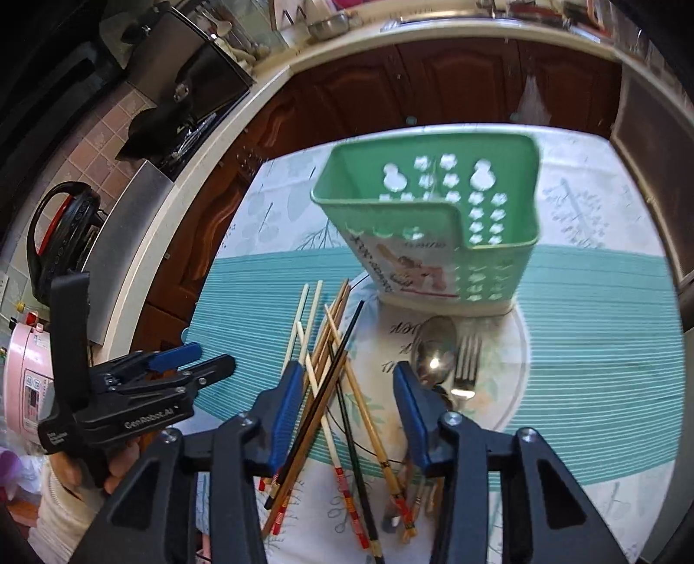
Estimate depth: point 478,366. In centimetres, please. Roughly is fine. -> About 20 cm.
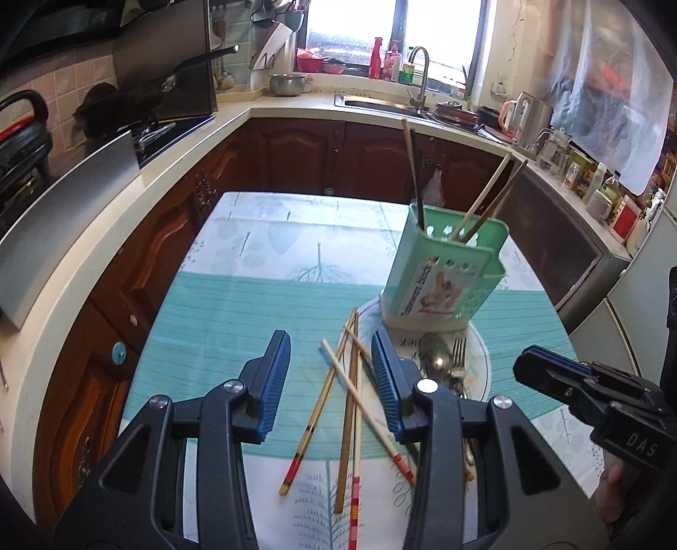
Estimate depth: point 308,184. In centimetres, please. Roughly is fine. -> About 110 cm.
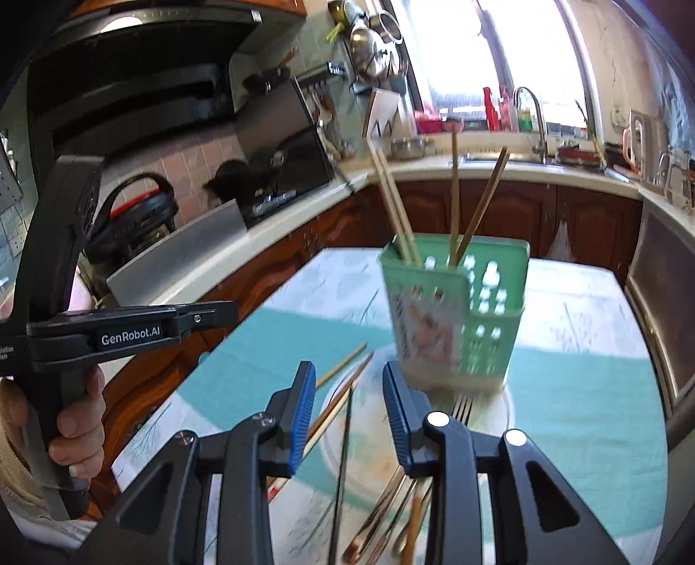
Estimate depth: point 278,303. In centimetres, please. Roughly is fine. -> About 50 cm.
